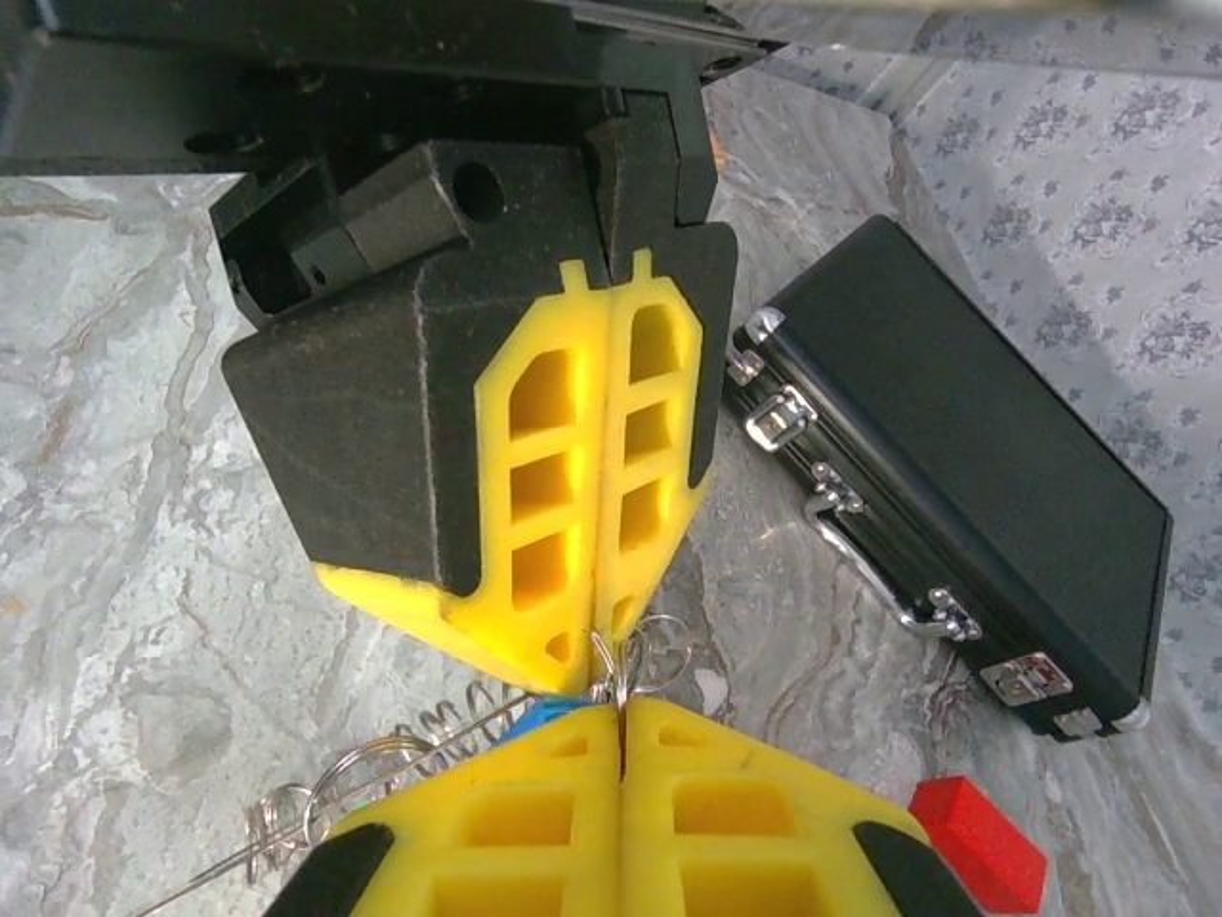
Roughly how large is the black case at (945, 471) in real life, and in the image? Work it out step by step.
Actual size ≈ 28.9 cm
Opposite edges: (780, 296), (1151, 689)
Size in pixels = √((1151 - 780)² + (689 - 296)²) = 540 px
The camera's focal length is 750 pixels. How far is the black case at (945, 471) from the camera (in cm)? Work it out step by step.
Depth = focal length × actual size / size in pixels = 750 × 28.9 / 540 = 40.1 cm
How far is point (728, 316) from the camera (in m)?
0.112
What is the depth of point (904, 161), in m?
0.734
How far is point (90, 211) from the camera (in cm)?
32.2
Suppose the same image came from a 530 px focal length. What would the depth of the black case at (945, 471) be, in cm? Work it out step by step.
Depth = focal length × actual size / size in pixels = 530 × 28.9 / 540 = 28.4 cm
